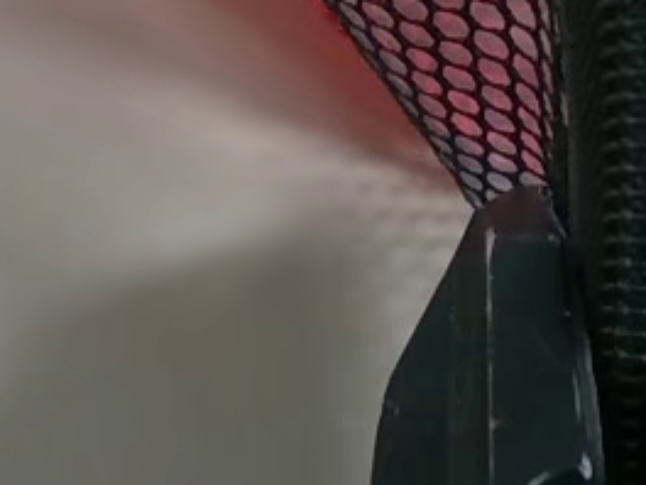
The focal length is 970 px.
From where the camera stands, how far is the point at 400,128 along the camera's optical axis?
12.7cm

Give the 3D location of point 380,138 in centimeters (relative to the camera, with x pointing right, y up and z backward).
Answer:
(0.8, 1.3, -12.5)

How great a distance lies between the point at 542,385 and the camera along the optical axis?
6.3 cm

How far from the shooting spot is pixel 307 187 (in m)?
0.117

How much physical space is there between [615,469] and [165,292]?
5.1 centimetres

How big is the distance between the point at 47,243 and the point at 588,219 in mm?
57

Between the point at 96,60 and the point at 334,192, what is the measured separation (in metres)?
0.031

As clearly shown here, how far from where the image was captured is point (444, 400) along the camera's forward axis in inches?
2.52

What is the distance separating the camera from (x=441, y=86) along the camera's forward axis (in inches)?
4.48

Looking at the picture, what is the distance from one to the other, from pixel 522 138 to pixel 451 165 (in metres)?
0.012

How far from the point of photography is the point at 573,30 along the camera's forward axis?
0.061m

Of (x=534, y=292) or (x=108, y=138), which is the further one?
(x=108, y=138)

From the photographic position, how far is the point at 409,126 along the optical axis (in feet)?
0.418

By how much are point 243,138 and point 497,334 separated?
0.188ft

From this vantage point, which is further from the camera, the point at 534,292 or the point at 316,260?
the point at 316,260

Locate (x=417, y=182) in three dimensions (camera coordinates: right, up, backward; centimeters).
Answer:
(1.2, 0.8, -12.4)

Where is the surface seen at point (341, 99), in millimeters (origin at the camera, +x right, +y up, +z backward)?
(3, 19, -125)

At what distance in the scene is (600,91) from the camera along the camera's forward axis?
0.061m

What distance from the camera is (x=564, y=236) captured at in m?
0.076
